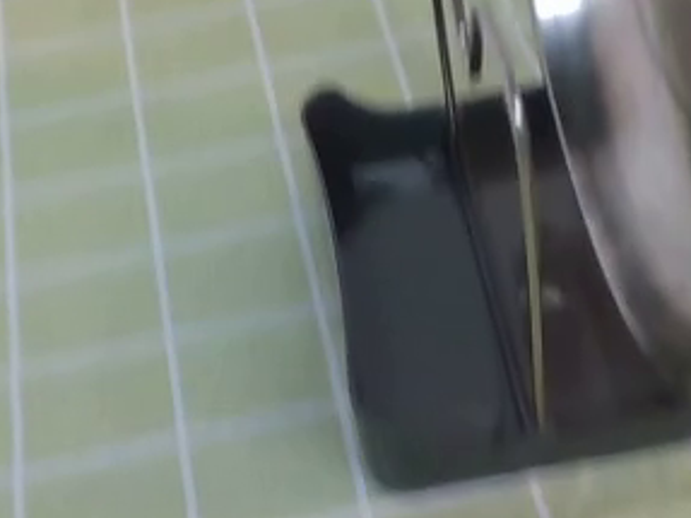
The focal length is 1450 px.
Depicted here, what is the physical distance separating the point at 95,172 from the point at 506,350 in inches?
6.65

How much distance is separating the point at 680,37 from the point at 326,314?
14.1 cm

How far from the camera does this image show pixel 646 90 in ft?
1.450

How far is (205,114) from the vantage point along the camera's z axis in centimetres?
53.9

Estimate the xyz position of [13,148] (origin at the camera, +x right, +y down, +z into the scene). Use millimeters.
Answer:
(-120, -40, 537)

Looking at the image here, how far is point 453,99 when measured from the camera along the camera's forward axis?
0.495 metres

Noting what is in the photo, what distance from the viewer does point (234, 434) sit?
17.32 inches

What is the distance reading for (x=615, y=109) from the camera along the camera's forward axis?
0.452 meters

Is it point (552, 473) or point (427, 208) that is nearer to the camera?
point (552, 473)

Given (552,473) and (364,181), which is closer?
(552,473)

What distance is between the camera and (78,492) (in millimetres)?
433

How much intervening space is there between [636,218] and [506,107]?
0.074 metres

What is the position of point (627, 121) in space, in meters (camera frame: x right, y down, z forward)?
(0.088, -0.043, 0.449)

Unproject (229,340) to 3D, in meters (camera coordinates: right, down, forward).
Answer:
(-0.037, 0.026, 0.465)

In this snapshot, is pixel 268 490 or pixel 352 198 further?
pixel 352 198

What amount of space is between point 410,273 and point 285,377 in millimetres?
56

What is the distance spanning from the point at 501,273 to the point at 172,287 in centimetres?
10.9

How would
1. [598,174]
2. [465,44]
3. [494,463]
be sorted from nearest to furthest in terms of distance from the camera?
[494,463], [598,174], [465,44]

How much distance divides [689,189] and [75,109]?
0.241 m

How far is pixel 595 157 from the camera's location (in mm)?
457

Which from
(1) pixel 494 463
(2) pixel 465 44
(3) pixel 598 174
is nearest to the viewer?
(1) pixel 494 463

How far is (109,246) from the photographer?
49.9 cm

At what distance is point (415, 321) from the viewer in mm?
462
